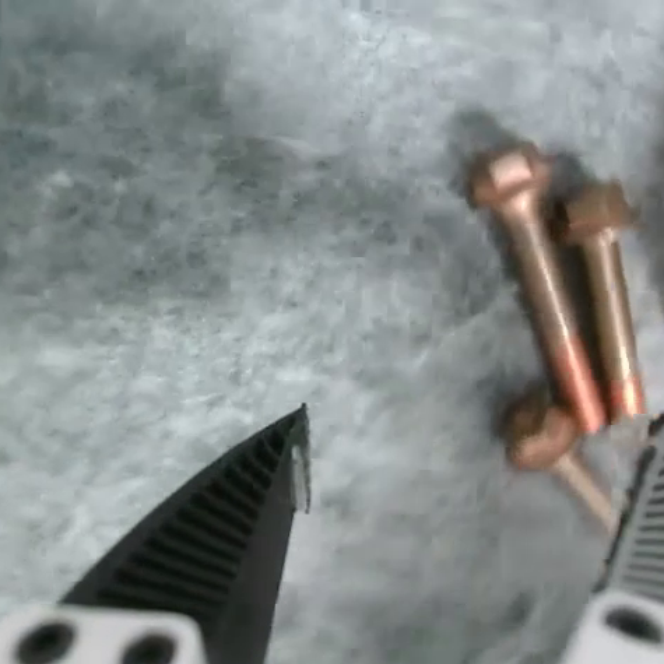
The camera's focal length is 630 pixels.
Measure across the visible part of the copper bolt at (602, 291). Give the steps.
True size: about 5.8 cm
Endpoints: (594, 184), (611, 412)
Size in pixels = sqrt((611 - 594)^2 + (412 - 184)^2) = 229 px
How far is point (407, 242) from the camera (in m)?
0.152
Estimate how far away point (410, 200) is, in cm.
15.0
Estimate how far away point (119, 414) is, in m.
0.145
